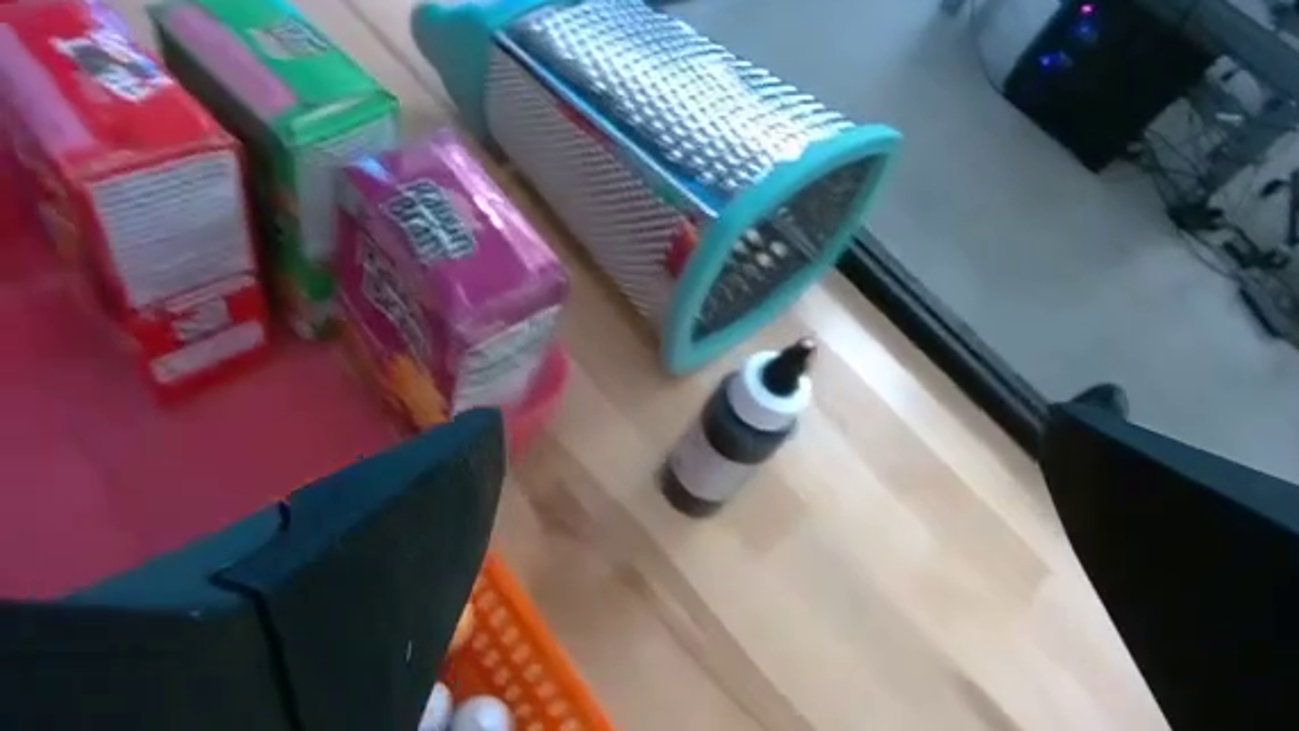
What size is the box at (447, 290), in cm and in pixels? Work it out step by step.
Physical span ≈ 9.3 cm
Endpoints: (362, 162), (520, 399)
Apparent span = √((520 - 362)² + (399 - 162)²) = 285 px
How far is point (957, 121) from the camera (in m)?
2.422
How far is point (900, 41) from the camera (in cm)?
258.8
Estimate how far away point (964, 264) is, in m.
1.999
